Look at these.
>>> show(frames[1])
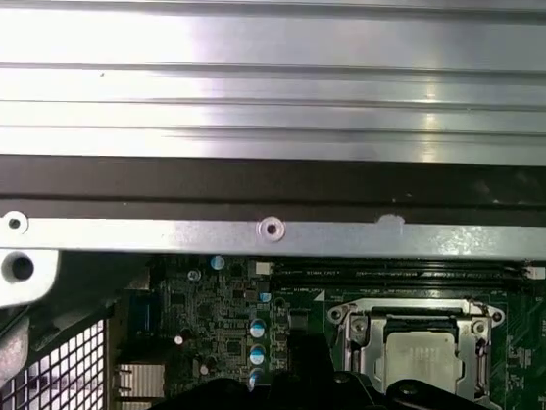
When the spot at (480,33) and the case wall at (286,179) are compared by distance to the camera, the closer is the case wall at (286,179).
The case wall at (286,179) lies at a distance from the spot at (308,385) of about 6.5cm.
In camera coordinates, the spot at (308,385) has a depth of 10.7cm.
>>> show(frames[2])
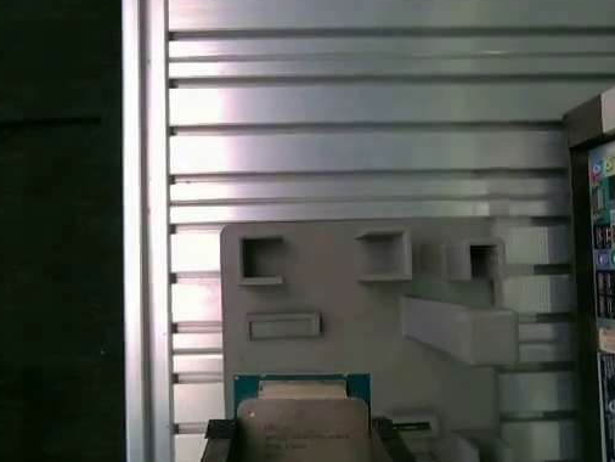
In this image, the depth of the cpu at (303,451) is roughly 14.9cm.
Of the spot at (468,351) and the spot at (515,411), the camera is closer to the spot at (468,351).
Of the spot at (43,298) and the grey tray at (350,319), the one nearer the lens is the grey tray at (350,319).
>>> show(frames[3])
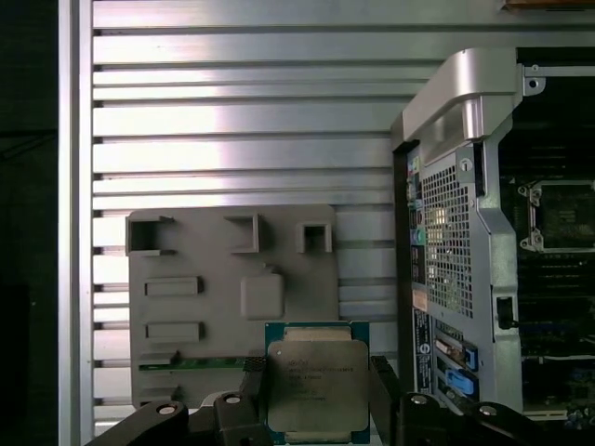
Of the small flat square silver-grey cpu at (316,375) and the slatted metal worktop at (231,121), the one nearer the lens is the small flat square silver-grey cpu.
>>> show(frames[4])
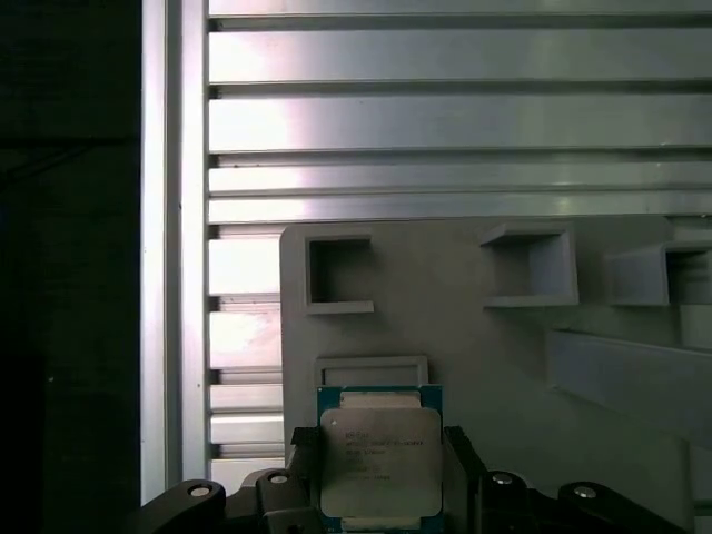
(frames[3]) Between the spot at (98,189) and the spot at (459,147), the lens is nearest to the spot at (459,147).
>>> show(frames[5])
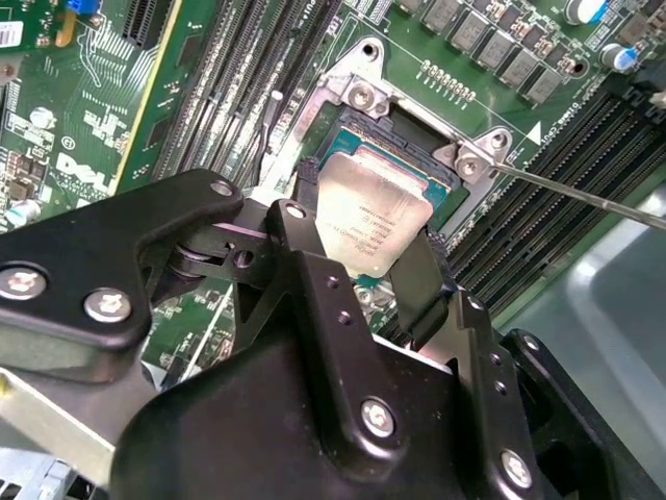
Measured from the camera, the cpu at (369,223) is 15.0cm away.
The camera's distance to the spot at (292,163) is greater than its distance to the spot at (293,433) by 9.6cm.
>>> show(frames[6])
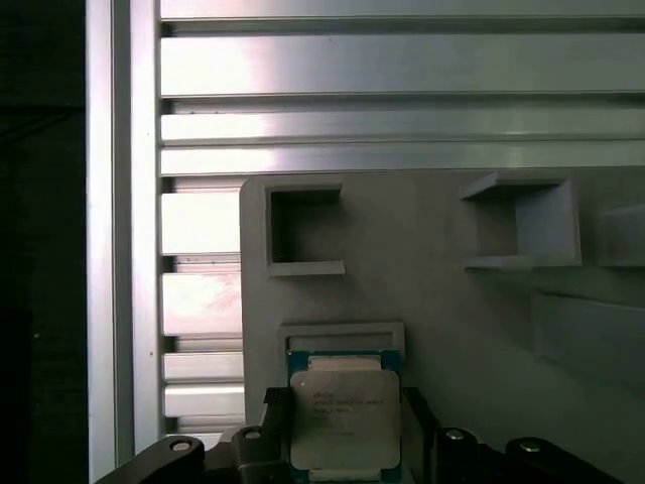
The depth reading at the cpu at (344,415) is 15.1cm.
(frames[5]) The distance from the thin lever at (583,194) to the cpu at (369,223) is 6.7cm.
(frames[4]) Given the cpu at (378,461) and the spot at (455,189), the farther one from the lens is the spot at (455,189).
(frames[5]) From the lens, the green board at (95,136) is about 15.7cm away.
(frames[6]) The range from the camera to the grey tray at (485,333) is 19.5cm.
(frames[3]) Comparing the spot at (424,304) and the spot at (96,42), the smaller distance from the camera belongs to the spot at (424,304).
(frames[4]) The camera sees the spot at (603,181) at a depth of 25.0cm.
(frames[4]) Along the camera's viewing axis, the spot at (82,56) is 108.9cm out.
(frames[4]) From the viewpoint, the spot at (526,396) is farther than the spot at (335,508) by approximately 8.4cm.
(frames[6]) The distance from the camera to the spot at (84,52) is 105.6cm.
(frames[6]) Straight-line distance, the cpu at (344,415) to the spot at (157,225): 12.8cm.
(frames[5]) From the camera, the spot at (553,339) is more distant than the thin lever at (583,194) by 6.1cm.
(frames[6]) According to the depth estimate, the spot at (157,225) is 20.1cm from the camera.
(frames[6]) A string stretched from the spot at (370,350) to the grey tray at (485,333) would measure 6.0cm.
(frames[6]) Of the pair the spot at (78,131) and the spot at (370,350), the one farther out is the spot at (78,131).
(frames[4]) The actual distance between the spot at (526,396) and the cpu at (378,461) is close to 11.9cm.
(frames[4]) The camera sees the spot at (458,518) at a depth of 12.3cm.
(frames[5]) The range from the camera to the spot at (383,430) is 6.0cm.
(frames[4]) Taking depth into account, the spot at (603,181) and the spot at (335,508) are 22.3cm apart.
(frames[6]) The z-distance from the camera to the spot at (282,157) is 20.3cm.
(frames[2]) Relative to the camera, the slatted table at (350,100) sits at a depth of 40.4cm.
